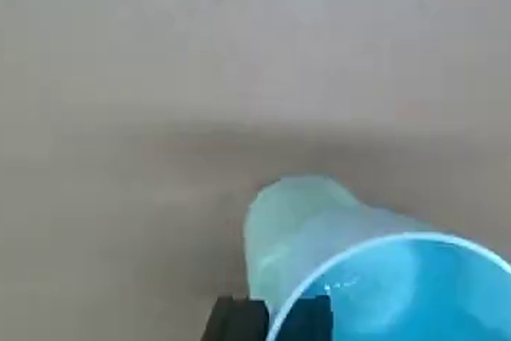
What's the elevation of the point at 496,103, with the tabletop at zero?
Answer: About 0.000 m.
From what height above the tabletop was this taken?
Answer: About 0.323 m.
